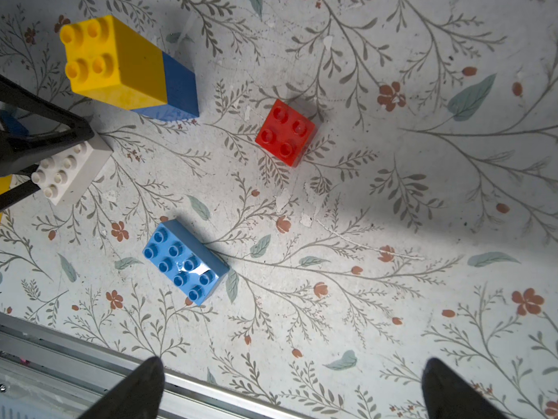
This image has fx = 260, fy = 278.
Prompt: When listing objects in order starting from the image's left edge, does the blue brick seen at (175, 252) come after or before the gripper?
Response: before

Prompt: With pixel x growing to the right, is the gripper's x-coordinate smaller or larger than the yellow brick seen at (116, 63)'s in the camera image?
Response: larger

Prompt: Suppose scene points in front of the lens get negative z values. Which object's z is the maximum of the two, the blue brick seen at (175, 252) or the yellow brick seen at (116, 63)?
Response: the yellow brick

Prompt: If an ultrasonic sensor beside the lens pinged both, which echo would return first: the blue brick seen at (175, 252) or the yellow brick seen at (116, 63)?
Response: the yellow brick

